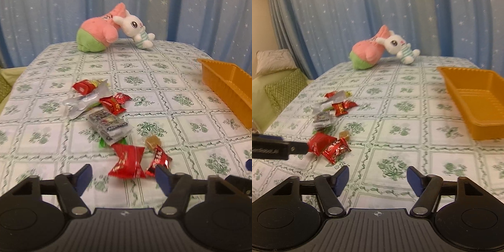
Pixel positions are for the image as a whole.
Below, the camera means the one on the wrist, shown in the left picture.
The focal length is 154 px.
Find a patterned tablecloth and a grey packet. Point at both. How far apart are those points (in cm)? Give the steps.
Patterned tablecloth: pixel (190, 106), depth ≈ 31.5 cm
Grey packet: pixel (110, 124), depth ≈ 22.4 cm
Gap in the image plane ≈ 17.2 cm
Depth gap = 31.5 - 22.4 = 9.1 cm
Distance = sqrt(gap in the image plane^2 + depth gap^2) = sqrt(17.2^2 + 9.1^2) = 19.5 cm
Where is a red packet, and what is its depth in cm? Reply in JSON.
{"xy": [127, 163], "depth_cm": 18.6}
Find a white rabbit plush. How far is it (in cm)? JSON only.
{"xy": [137, 26], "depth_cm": 47.9}
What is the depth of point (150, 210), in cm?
6.0
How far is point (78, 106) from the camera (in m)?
0.267
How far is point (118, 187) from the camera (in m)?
0.193
